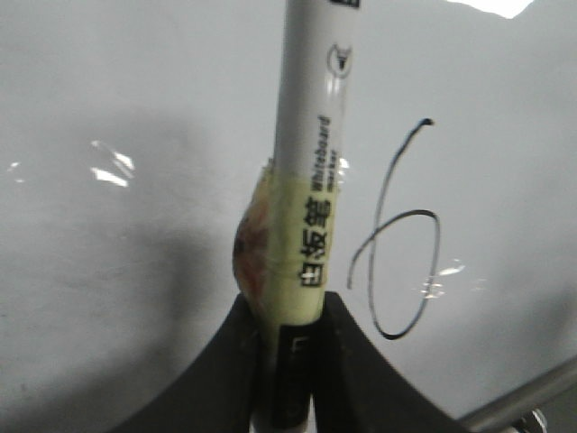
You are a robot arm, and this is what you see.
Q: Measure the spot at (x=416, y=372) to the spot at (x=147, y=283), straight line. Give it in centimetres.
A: 14.2 cm
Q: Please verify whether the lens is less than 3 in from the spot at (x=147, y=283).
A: no
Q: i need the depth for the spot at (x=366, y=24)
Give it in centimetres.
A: 16.7 cm
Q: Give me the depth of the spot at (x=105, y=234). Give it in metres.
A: 0.128 m
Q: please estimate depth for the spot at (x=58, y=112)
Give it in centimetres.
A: 11.7 cm
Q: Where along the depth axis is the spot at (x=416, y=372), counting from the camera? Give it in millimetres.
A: 214 mm
